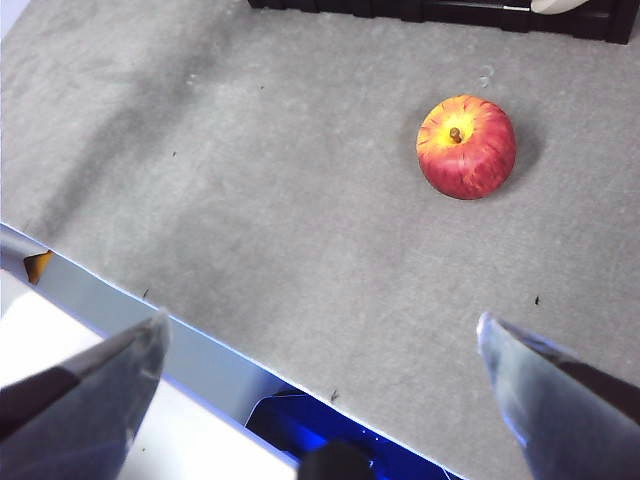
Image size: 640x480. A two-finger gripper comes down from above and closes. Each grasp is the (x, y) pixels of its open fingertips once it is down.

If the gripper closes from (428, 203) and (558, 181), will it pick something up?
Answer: No

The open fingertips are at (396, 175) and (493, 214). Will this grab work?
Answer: No

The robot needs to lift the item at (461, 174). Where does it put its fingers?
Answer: [[407, 165], [529, 140]]

